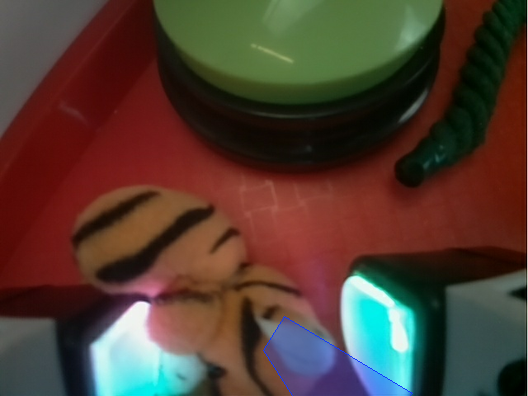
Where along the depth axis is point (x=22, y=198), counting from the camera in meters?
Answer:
0.09
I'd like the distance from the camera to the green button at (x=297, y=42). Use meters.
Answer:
0.06
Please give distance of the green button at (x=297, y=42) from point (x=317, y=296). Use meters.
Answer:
0.07
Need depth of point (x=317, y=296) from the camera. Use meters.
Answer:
0.08
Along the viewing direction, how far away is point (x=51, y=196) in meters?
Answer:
0.09
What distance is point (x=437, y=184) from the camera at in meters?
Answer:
0.08
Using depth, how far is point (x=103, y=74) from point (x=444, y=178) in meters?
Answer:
0.12
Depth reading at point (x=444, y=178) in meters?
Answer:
0.08
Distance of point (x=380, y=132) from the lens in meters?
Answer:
0.08
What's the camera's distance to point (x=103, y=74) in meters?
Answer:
0.09
